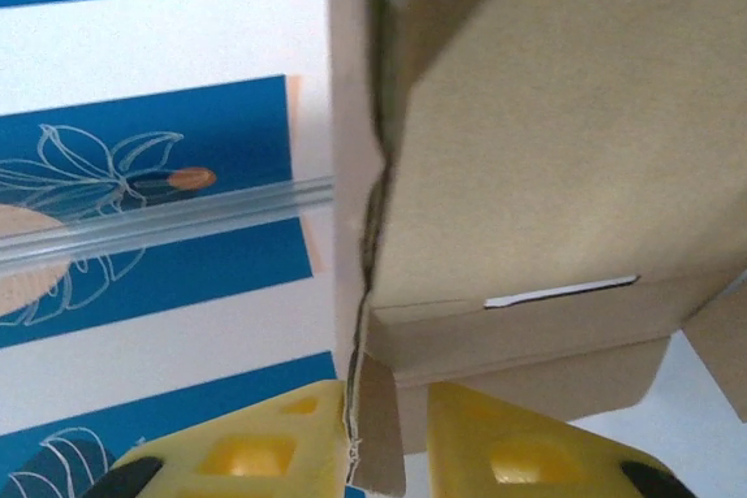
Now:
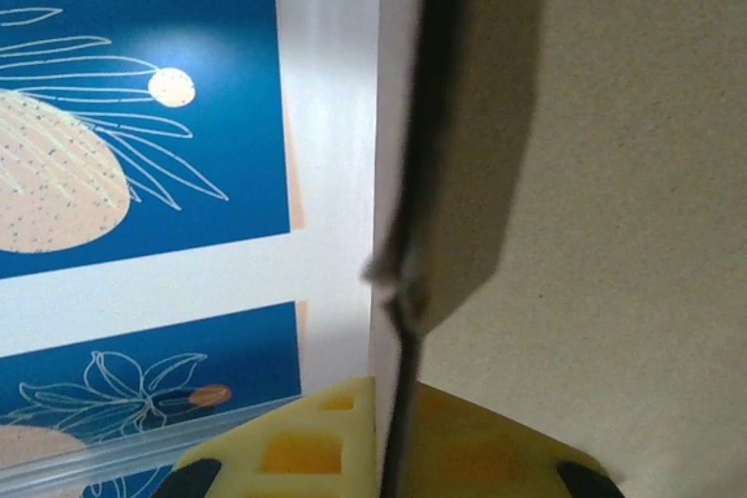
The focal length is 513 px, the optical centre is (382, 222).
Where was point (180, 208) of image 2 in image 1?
out of view
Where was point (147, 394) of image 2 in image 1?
[120, 175]
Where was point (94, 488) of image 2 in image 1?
[79, 264]
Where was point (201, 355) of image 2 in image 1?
[175, 135]
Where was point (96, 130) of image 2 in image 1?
out of view
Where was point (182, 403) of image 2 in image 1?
[162, 185]
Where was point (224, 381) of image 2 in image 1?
[206, 164]
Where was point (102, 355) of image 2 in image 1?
[54, 130]
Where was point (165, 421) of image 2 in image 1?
[145, 203]
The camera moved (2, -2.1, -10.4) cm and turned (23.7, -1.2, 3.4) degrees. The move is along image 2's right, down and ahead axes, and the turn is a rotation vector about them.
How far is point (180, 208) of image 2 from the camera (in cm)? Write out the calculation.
Match in image 1: out of view, so can't triangulate
Estimated depth ~ 50.0 cm
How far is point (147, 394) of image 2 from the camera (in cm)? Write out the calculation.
Match in image 1: (120, 175)
Lens distortion: small
Without the rotation = (120, 175) rotated by (-23.7, 1.2, -3.4) degrees = (123, 409)
Disparity in x = 123 - 147 = -24 px
Pixels from centre = 123 - 382 = -259 px
Depth = (focal length * move right - pixels from centre * move ahead) / disparity = (513 * 2 - (-259) * (-10.4)) / (-24) = (1026 - 2693.6) / (-24) = -1667.6 / (-24) = 69.5 cm
